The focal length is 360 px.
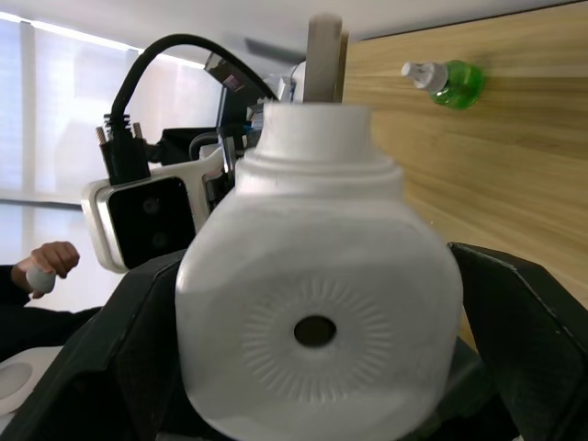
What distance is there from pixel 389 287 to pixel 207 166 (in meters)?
0.148

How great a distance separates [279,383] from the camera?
7.7cm

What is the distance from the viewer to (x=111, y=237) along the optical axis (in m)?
0.169

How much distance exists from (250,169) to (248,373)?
0.141ft

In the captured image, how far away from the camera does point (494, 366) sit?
7.6 centimetres

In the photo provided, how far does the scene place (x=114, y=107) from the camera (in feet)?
0.553

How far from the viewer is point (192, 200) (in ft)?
0.617

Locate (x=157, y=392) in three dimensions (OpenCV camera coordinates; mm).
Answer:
(-27, 33, 69)

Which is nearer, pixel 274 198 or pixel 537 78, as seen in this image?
pixel 274 198

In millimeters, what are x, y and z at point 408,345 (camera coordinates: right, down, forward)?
(24, 26, 75)

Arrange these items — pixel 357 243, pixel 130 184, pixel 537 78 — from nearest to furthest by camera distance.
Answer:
pixel 357 243
pixel 130 184
pixel 537 78

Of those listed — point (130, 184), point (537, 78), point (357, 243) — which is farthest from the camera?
point (537, 78)

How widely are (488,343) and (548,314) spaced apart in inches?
0.78

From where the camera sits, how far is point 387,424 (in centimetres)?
8.0

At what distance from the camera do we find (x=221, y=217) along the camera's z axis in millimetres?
74

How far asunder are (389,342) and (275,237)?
0.033 metres

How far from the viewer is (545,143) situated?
0.315 meters

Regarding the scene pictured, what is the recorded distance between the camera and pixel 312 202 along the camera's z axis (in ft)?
0.230

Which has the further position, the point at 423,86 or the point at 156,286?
the point at 423,86

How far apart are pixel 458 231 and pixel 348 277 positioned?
376 mm

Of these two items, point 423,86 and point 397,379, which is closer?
point 397,379

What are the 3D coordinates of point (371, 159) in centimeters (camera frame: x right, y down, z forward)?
(1.6, -1.4, 7.6)

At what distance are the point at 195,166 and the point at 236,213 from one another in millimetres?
128
